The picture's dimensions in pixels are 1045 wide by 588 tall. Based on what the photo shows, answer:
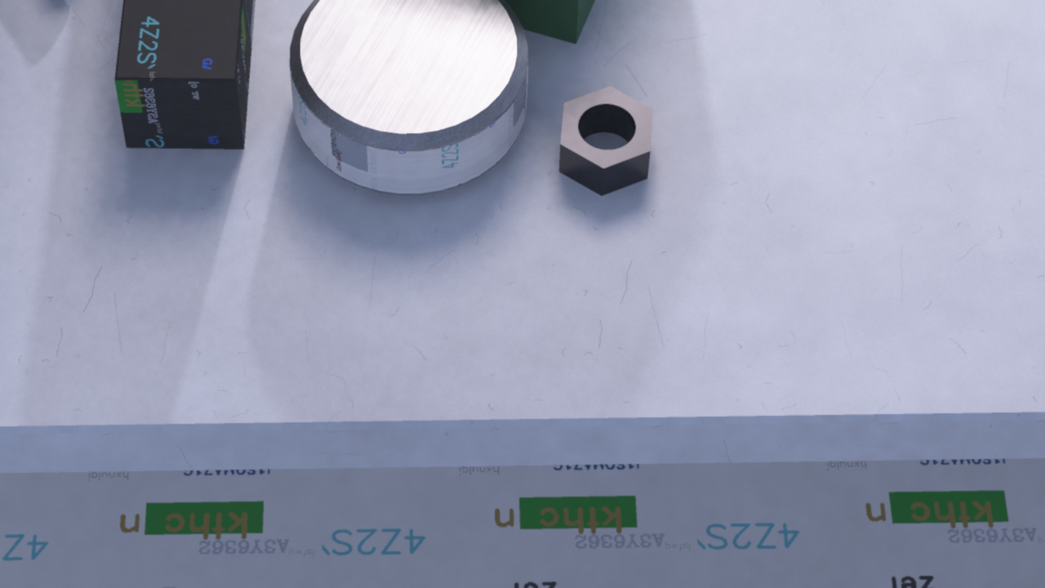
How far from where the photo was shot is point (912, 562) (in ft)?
6.10

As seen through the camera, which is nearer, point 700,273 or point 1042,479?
point 700,273

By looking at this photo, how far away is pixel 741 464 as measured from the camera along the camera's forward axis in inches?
74.81

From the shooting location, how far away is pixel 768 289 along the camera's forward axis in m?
0.94

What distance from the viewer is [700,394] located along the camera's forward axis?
0.91 m

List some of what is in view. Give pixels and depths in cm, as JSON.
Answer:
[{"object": "can", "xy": [409, 90], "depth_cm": 93.9}]

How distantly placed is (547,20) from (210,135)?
133 mm

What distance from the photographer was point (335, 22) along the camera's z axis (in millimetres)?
955

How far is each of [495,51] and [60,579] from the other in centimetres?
98.3

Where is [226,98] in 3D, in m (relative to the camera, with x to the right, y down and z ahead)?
(-0.104, -0.069, 0.941)

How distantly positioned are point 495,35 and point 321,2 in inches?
2.52

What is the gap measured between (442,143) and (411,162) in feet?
0.05

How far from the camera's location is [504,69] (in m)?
0.94

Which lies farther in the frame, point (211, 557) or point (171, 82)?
point (211, 557)

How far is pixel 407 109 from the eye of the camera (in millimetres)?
934

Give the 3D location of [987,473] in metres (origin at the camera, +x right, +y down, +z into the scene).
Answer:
(0.330, 0.127, 1.900)

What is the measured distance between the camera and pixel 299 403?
90.8 cm
